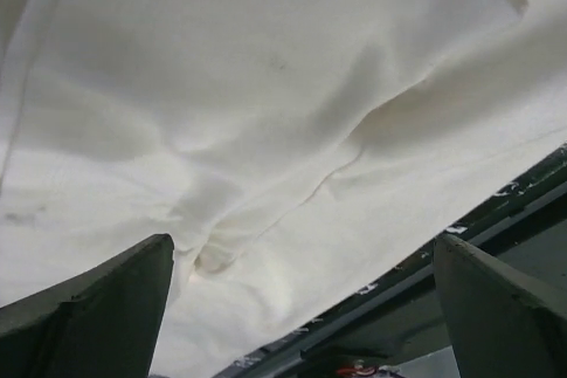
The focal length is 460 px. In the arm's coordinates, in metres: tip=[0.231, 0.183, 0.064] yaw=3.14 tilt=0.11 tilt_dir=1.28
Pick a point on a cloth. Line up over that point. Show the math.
Cloth: pixel (285, 86)
Where the gripper would land: (305, 144)
Gap right in the picture ~ -0.007 m
Gap up in the picture ~ 0.023 m
Picture right, in the arm's axes = (cos(yaw), sin(yaw)) = (cos(3.14), sin(3.14)) = (-1.000, 0.002)
Picture up, in the arm's axes = (-sin(yaw), cos(yaw)) = (-0.002, -1.000)
Move = gap right * picture right + gap up * picture up = -0.007 * (-1.000, 0.002) + 0.023 * (-0.002, -1.000) = (0.007, -0.023) m
New position = tip + move = (0.231, 0.183) + (0.007, -0.023) = (0.238, 0.160) m
Length of the move = sqrt(0.007**2 + (-0.023)**2) = 0.024 m
Lined up to begin with (within 0.02 m)? 0.024 >= 0.02, so no
